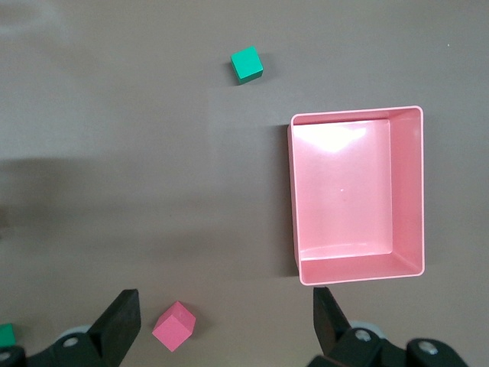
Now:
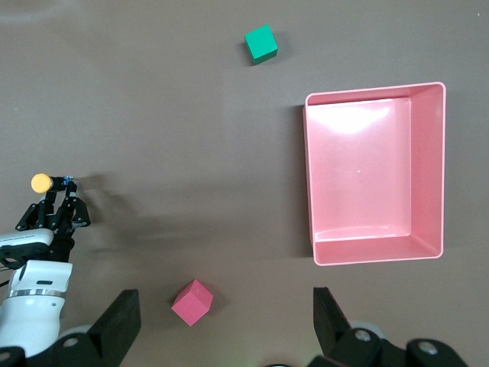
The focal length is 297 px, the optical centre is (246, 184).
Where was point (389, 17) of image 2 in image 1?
[368, 44]
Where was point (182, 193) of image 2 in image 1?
[165, 211]
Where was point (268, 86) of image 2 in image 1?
[253, 106]
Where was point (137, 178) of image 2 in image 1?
[117, 196]
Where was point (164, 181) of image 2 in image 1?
[146, 199]
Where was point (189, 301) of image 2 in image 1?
[170, 325]
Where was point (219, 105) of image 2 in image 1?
[204, 123]
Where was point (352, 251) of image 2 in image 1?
[337, 269]
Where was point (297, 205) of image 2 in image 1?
[282, 223]
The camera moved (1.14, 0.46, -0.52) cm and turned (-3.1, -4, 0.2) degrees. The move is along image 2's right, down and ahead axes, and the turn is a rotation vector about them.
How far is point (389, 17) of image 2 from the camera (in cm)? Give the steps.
Same point in image 1: (368, 44)
Lens distortion: small
Without the rotation = (368, 44) rotated by (3.1, 4, -0.2) degrees = (396, 18)
Parallax in x = 396 - 389 = 7 px, too small to triangulate
Estimated depth: about 57.7 cm
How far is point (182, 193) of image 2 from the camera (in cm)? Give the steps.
Same point in image 1: (165, 211)
Lens distortion: small
Without the rotation = (165, 211) rotated by (3.1, 4, -0.2) degrees = (187, 195)
Parallax in x = 187 - 182 = 5 px, too small to triangulate
Estimated depth: about 65.8 cm
